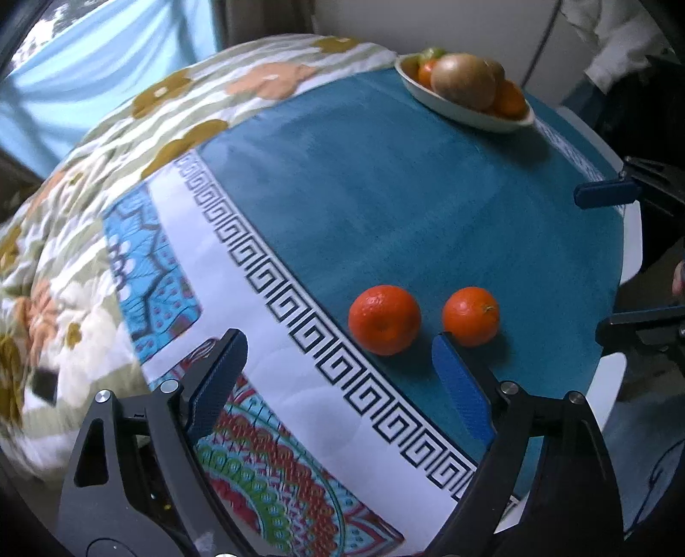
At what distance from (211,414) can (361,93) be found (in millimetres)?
343

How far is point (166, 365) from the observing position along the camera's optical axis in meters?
0.138

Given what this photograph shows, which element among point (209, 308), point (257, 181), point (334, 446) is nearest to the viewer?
point (334, 446)

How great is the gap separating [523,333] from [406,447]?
0.373ft

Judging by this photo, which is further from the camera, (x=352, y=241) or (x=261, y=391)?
(x=352, y=241)

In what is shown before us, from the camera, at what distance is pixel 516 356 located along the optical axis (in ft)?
0.476

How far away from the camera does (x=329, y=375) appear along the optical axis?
14.4 centimetres

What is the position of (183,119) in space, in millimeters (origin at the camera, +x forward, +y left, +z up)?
(559, 438, 397)

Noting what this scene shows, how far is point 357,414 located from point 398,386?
29 millimetres

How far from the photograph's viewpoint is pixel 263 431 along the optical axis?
0.126 m

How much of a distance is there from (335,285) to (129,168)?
707 millimetres

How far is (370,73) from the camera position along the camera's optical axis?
1.025ft

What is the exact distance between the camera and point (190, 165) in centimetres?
22.4

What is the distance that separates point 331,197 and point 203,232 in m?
0.105

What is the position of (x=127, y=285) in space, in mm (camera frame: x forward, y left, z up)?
(162, 173, -19)

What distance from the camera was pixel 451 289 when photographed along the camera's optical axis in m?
0.169

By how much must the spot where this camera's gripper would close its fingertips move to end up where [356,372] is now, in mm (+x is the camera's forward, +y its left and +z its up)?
(14, -10, -29)

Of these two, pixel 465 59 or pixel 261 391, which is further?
pixel 465 59

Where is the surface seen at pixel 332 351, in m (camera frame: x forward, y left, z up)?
(0.150, 0.005, -0.053)

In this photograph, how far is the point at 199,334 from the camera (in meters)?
0.150

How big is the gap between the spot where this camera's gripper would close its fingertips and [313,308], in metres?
0.036

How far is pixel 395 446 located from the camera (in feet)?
0.405

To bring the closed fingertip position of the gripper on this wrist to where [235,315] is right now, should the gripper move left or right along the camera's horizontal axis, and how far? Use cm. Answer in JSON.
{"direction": "left", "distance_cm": 6.8}

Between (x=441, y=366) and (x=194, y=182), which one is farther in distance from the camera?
(x=194, y=182)

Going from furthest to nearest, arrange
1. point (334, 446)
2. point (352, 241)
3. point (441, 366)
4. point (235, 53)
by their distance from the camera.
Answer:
1. point (235, 53)
2. point (352, 241)
3. point (334, 446)
4. point (441, 366)

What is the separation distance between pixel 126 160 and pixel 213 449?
78.0cm

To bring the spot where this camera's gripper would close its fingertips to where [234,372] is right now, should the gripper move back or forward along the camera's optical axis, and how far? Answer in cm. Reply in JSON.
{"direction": "back", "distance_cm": 3.6}
